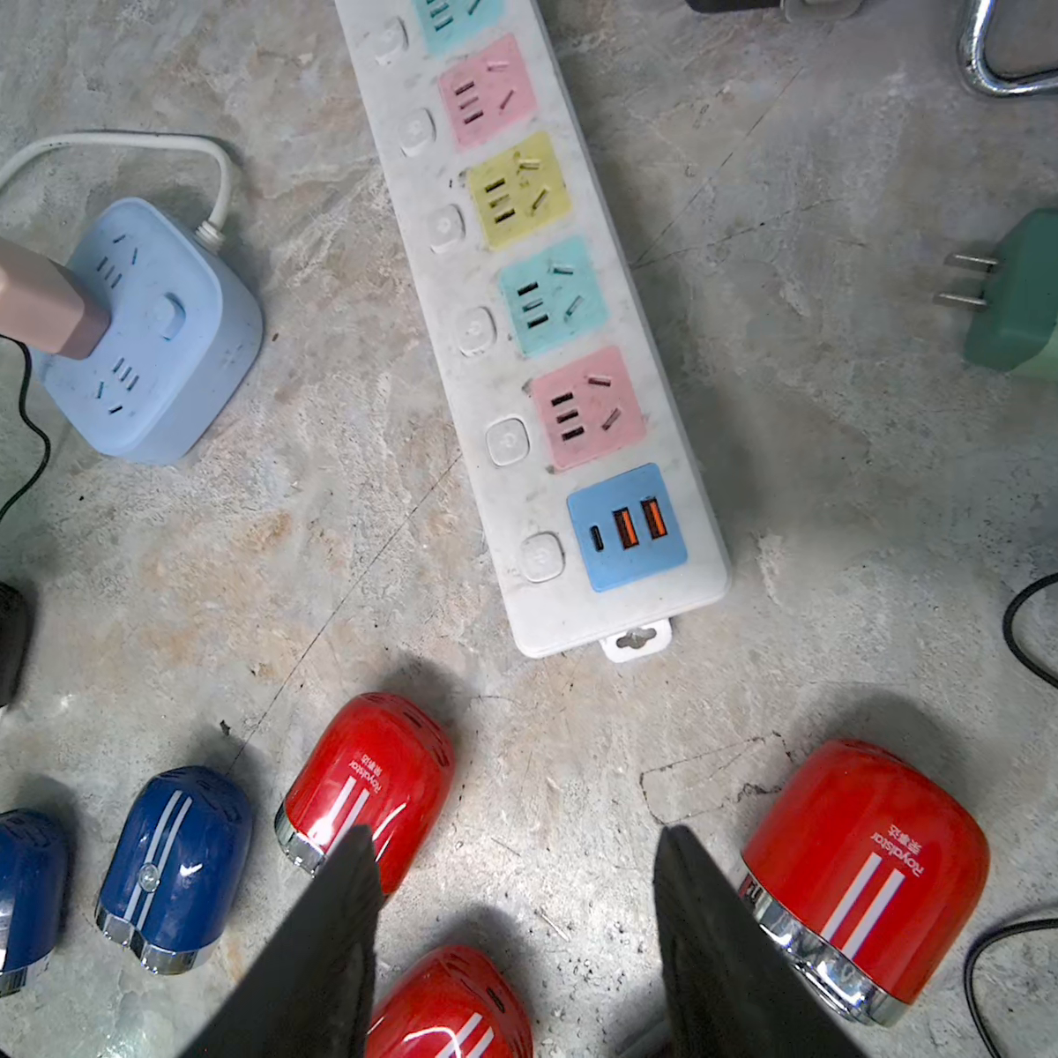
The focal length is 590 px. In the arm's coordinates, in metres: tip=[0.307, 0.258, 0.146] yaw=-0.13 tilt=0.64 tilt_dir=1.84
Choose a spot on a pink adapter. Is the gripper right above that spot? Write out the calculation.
Pink adapter: at (20, 292)
Going straight down, the gripper lands at: (610, 709)
Gap right in the picture: about -0.224 m
Gap up in the picture: about 0.151 m
Picture right, in the arm's axes = (cos(yaw), sin(yaw)) = (cos(-0.13), sin(-0.13)) = (0.992, -0.130)
Picture up, in the arm's axes = (-sin(yaw), cos(yaw)) = (0.130, 0.992)
Move = gap right * picture right + gap up * picture up = -0.224 * (0.992, -0.130) + 0.151 * (0.130, 0.992) = (-0.203, 0.179) m
Target = tip + move = (0.307, 0.258) + (-0.203, 0.179) = (0.104, 0.437) m
Length of the move = sqrt((-0.203)^2 + 0.179^2) = 0.271 m
Lined up (within 0.02 m)? 0.271 >= 0.02, so no
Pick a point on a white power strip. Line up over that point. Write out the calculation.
White power strip: at (545, 320)
Going straight down, the gripper lands at: (610, 709)
Gap right in the picture: about -0.018 m
Gap up in the picture: about 0.134 m
Picture right, in the arm's axes = (cos(yaw), sin(yaw)) = (cos(-0.13), sin(-0.13)) = (0.992, -0.130)
Picture up, in the arm's axes = (-sin(yaw), cos(yaw)) = (0.130, 0.992)
Move = gap right * picture right + gap up * picture up = -0.018 * (0.992, -0.130) + 0.134 * (0.130, 0.992) = (0.000, 0.135) m
Target = tip + move = (0.307, 0.258) + (0.000, 0.135) = (0.307, 0.393) m
Length of the move = sqrt(0.000^2 + 0.135^2) = 0.135 m
Lined up before the move (within 0.02 m)? 0.135 >= 0.02, so no
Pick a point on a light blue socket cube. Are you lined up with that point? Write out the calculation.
Light blue socket cube: at (167, 339)
Going straight down, the gripper lands at: (610, 709)
Gap right in the picture: about -0.189 m
Gap up in the picture: about 0.144 m
Picture right, in the arm's axes = (cos(yaw), sin(yaw)) = (cos(-0.13), sin(-0.13)) = (0.992, -0.130)
Picture up, in the arm's axes = (-sin(yaw), cos(yaw)) = (0.130, 0.992)
Move = gap right * picture right + gap up * picture up = -0.189 * (0.992, -0.130) + 0.144 * (0.130, 0.992) = (-0.169, 0.167) m
Target = tip + move = (0.307, 0.258) + (-0.169, 0.167) = (0.138, 0.425) m
Length of the move = sqrt((-0.169)^2 + 0.167^2) = 0.238 m
Lined up (within 0.02 m)? 0.238 >= 0.02, so no
